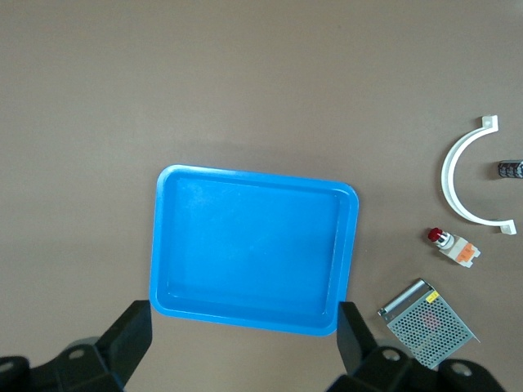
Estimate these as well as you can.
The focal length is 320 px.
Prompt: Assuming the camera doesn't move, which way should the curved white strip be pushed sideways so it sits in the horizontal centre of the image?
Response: Left.

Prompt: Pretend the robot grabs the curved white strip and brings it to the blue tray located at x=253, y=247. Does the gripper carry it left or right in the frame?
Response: Left.

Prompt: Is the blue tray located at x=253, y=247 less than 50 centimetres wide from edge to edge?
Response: Yes.

